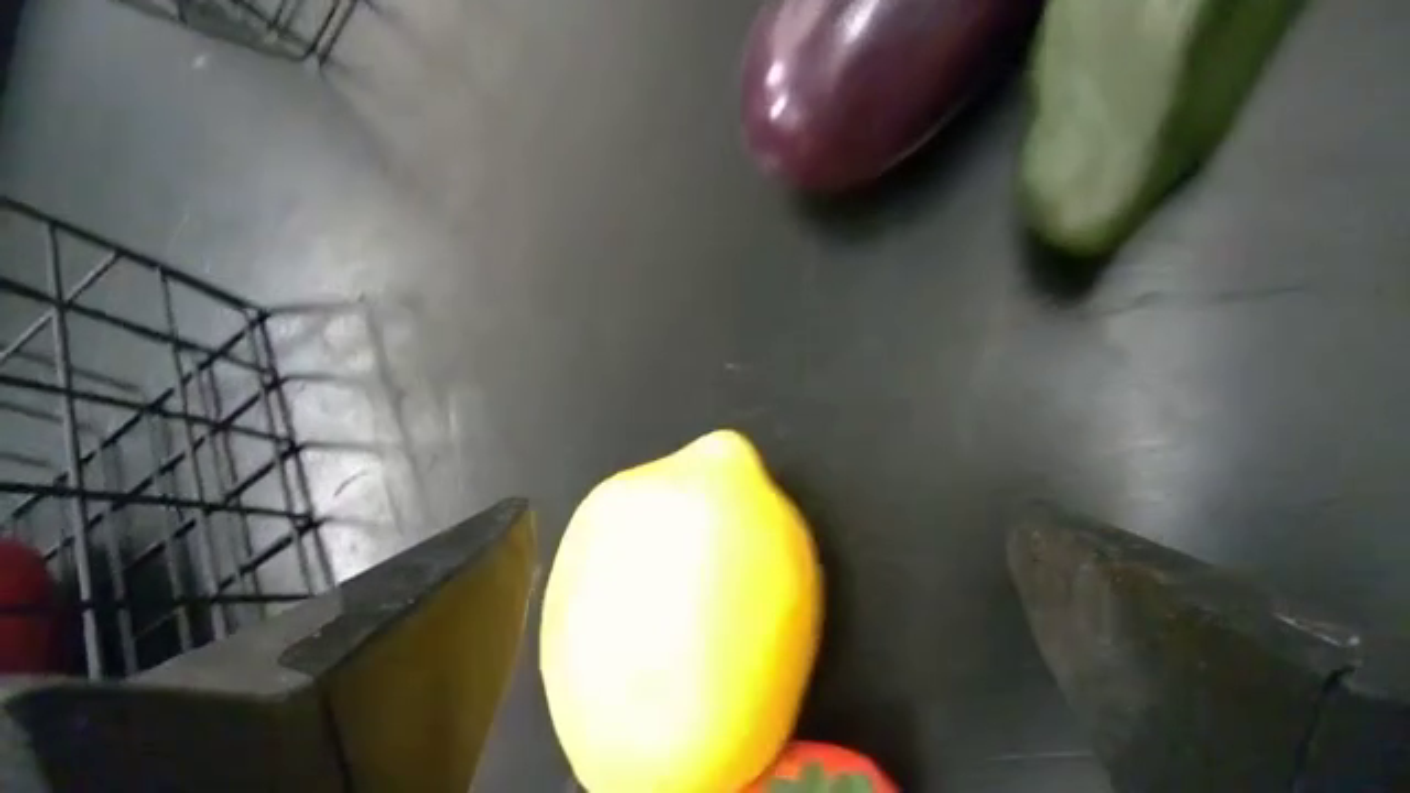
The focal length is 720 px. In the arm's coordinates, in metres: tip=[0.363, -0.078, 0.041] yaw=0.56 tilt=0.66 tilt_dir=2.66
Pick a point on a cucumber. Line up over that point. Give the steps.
Cucumber: at (1124, 106)
Where the gripper would land: (813, 532)
Error right in the picture ≈ 0.057 m
Error up in the picture ≈ 0.067 m
Picture right, in the arm's axes = (cos(yaw), sin(yaw)) = (cos(0.56), sin(0.56)) = (0.847, 0.531)
Picture up, in the arm's axes = (-sin(yaw), cos(yaw)) = (-0.531, 0.847)
Move = error right × picture right + error up × picture up = 0.057 × (0.847, 0.531) + 0.067 × (-0.531, 0.847) = (0.013, 0.087) m
Target = tip + move = (0.363, -0.078) + (0.013, 0.087) = (0.376, 0.009) m
Length of the move = √(0.013² + 0.087²) = 0.088 m
Already lined up (within 0.02 m)? 0.088 ≥ 0.02, so no
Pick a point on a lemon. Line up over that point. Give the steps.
Lemon: at (681, 609)
Where the gripper would land: (813, 532)
Error right in the picture ≈ -0.019 m
Error up in the picture ≈ -0.013 m
Picture right, in the arm's axes = (cos(yaw), sin(yaw)) = (cos(0.56), sin(0.56)) = (0.847, 0.531)
Picture up, in the arm's axes = (-sin(yaw), cos(yaw)) = (-0.531, 0.847)
Move = error right × picture right + error up × picture up = -0.019 × (0.847, 0.531) + (-0.013) × (-0.531, 0.847) = (-0.009, -0.021) m
Target = tip + move = (0.363, -0.078) + (-0.009, -0.021) = (0.354, -0.099) m
Length of the move = √((-0.009)² + (-0.021)²) = 0.023 m
Already lined up (within 0.02 m)? 0.023 ≥ 0.02, so no
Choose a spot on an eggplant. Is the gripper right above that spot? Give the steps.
Eggplant: at (864, 84)
Where the gripper would land: (813, 532)
Error right in the picture ≈ 0.015 m
Error up in the picture ≈ 0.081 m
Picture right, in the arm's axes = (cos(yaw), sin(yaw)) = (cos(0.56), sin(0.56)) = (0.847, 0.531)
Picture up, in the arm's axes = (-sin(yaw), cos(yaw)) = (-0.531, 0.847)
Move = error right × picture right + error up × picture up = 0.015 × (0.847, 0.531) + 0.081 × (-0.531, 0.847) = (-0.030, 0.077) m
Target = tip + move = (0.363, -0.078) + (-0.030, 0.077) = (0.333, -0.001) m
Length of the move = √((-0.030)² + 0.077²) = 0.083 m
Lined up (within 0.02 m)? 0.083 ≥ 0.02, so no
